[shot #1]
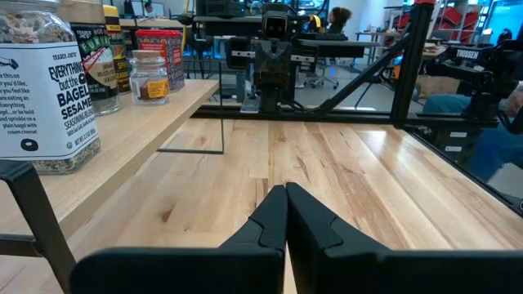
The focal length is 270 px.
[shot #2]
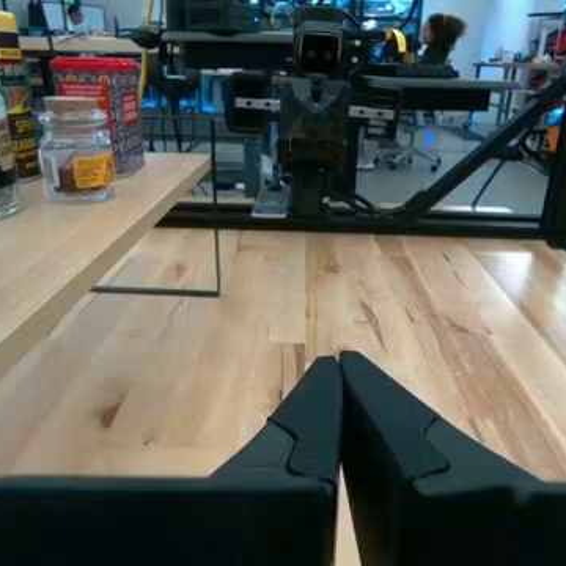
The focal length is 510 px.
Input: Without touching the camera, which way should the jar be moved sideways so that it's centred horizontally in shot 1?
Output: Right.
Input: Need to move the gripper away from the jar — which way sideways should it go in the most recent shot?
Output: Right.
